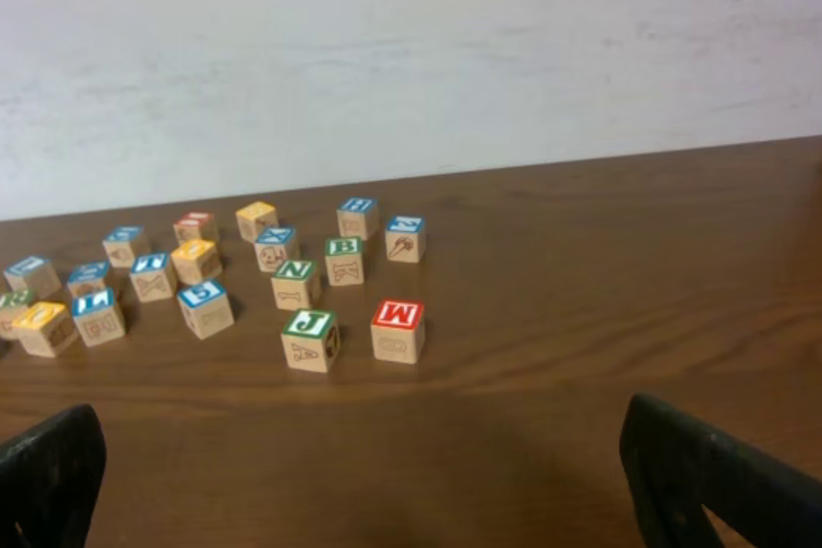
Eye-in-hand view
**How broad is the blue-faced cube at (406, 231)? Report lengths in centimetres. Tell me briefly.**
The estimated width of the blue-faced cube at (406, 231) is 3.4 cm.

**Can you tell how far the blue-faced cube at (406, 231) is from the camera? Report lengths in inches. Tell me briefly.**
The blue-faced cube at (406, 231) is at a depth of 17.3 in.

